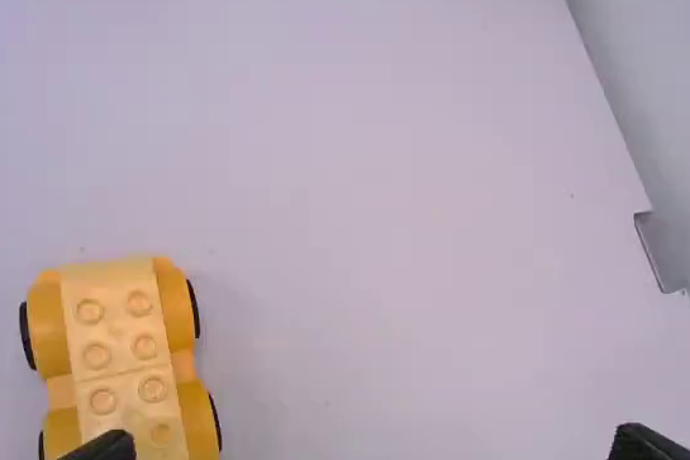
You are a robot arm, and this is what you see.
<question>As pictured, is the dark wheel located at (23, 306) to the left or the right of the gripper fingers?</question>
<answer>Left</answer>
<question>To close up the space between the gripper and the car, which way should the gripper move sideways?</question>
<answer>Left</answer>
